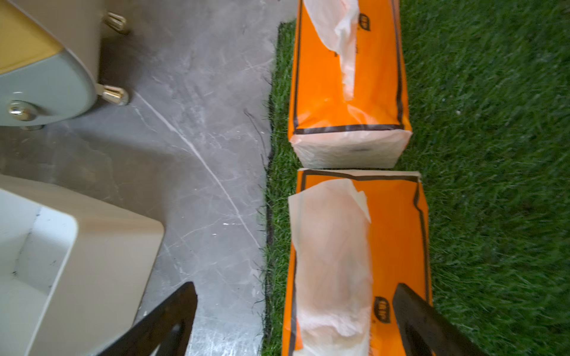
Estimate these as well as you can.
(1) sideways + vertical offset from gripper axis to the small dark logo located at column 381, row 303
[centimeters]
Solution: Right 5.3 cm, then down 2.8 cm.
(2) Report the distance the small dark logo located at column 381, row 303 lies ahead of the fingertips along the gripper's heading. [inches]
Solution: 0.6 in.
